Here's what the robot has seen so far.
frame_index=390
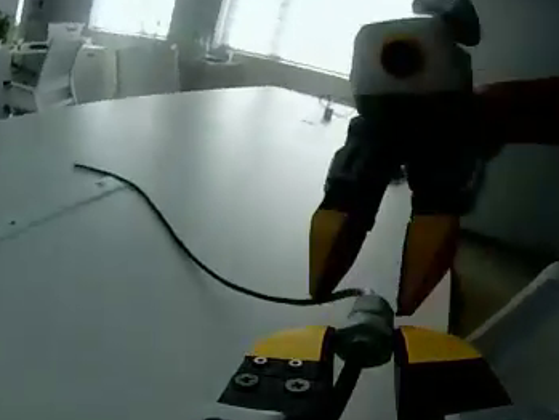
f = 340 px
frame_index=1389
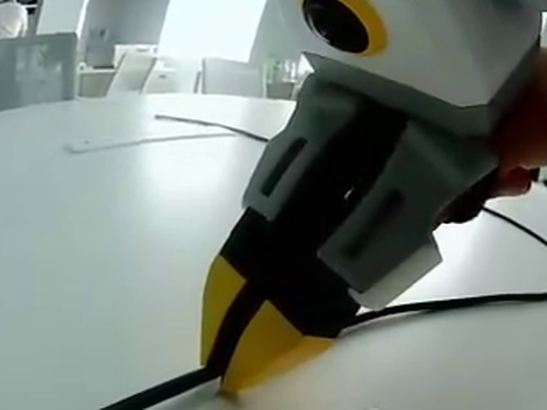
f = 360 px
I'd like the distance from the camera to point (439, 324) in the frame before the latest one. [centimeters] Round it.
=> About 39 centimeters
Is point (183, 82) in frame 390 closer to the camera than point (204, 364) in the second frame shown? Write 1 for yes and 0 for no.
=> 0
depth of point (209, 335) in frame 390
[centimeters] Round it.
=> About 34 centimeters
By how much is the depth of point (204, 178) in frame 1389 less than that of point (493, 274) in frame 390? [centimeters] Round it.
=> 154 centimeters
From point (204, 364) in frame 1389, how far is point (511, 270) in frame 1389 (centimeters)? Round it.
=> About 33 centimeters
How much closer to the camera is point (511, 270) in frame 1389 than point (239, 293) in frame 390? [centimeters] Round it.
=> 9 centimeters
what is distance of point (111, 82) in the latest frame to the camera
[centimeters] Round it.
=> About 239 centimeters
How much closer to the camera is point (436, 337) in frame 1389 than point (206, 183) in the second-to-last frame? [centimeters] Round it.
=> 47 centimeters
